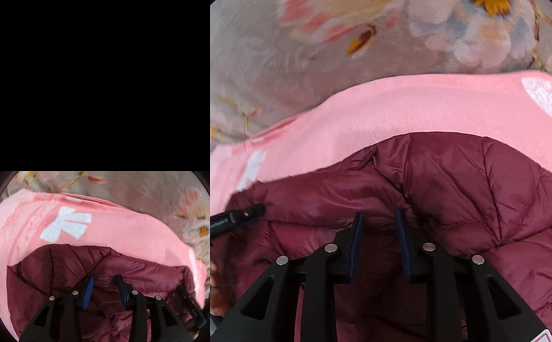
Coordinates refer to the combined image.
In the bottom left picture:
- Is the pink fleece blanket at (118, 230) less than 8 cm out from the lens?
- no
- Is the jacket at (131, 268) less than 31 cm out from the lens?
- yes
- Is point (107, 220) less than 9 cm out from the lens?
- no
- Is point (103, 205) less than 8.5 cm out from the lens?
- no
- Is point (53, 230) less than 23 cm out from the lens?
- yes
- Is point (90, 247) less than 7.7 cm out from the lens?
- no
